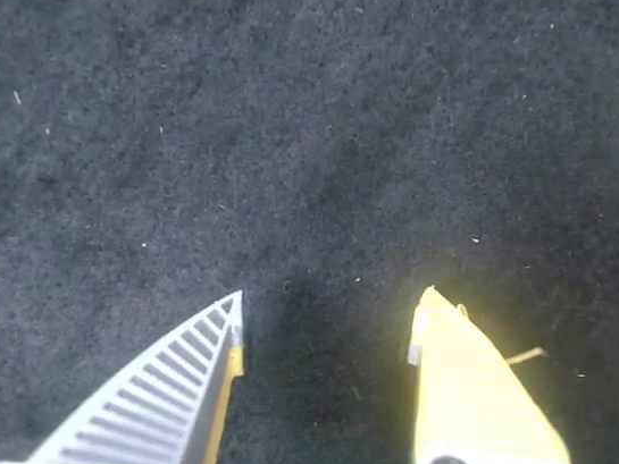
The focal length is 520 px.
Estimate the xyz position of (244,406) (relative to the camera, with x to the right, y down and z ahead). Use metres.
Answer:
(-0.018, 0.048, 0.140)

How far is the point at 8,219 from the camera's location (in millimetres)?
138

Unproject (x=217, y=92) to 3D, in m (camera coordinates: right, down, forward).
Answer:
(-0.025, -0.038, 0.140)

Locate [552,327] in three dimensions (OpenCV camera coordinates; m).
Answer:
(0.066, 0.026, 0.143)

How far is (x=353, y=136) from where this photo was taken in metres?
0.142

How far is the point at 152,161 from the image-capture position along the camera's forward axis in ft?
0.458

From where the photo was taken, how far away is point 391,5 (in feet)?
0.466

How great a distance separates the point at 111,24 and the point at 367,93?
0.071 metres

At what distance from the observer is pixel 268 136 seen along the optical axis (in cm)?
14.1

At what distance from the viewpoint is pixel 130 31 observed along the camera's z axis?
0.456ft

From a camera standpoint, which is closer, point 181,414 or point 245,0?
point 181,414

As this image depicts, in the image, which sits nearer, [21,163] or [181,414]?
[181,414]

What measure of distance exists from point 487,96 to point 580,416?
0.298 feet

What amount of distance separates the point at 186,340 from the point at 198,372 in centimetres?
1.0

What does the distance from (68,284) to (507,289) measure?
11.9 centimetres

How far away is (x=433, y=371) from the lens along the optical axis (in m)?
0.097

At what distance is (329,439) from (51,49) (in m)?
0.129

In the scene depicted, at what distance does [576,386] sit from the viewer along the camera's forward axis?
0.467ft

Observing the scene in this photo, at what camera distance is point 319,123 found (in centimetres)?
14.1

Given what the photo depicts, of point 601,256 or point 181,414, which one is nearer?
point 181,414

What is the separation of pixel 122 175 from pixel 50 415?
6.8 centimetres
